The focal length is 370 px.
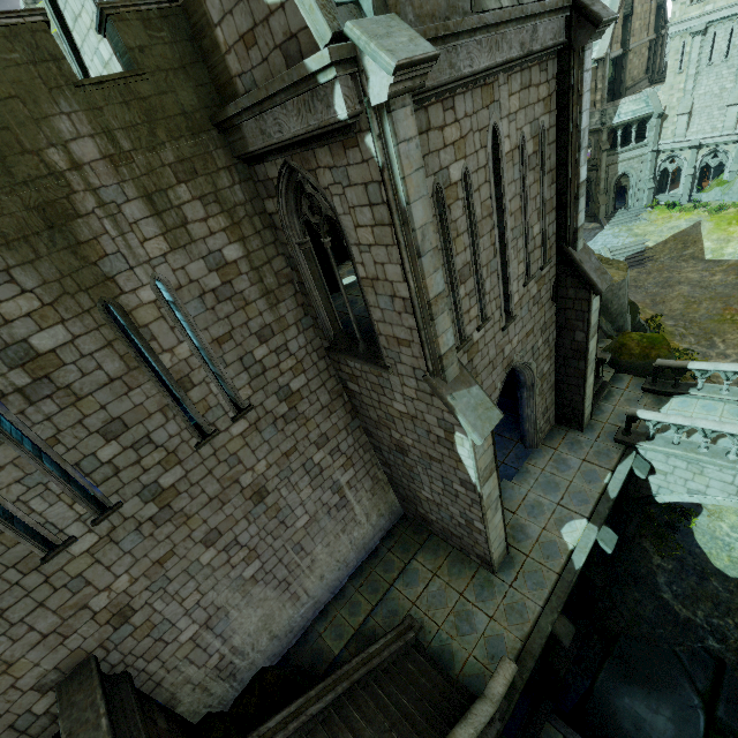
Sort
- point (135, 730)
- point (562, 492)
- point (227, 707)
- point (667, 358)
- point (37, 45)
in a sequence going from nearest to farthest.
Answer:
point (37, 45) → point (135, 730) → point (227, 707) → point (562, 492) → point (667, 358)

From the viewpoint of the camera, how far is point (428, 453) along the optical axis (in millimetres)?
9625

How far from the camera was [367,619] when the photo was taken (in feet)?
36.6

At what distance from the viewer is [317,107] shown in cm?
526

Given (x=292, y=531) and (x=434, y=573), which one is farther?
(x=434, y=573)

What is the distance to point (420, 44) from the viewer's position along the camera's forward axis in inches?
186

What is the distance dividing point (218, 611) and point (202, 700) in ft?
7.77

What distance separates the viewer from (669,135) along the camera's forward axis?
3556cm

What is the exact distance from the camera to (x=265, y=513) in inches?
387

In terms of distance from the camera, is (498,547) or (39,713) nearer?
(39,713)

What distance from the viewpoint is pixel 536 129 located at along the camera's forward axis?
28.5 ft

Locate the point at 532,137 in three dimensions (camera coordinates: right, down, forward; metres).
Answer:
(3.82, -5.41, 8.64)

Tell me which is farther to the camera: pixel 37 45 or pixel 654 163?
pixel 654 163

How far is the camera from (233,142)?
7.16 m

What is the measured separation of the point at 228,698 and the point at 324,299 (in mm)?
10967

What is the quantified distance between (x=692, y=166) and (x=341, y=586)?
47785mm

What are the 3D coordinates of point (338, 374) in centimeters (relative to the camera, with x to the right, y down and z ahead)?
(-88, 15, 1062)

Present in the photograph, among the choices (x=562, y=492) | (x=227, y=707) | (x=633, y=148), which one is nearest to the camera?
(x=227, y=707)

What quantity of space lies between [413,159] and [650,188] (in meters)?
46.1

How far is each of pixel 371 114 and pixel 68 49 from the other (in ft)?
35.4

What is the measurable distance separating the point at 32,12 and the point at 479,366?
10033 millimetres

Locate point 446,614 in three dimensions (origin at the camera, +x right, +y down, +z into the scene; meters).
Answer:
(2.26, 7.10, 10.70)

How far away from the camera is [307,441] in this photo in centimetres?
1037
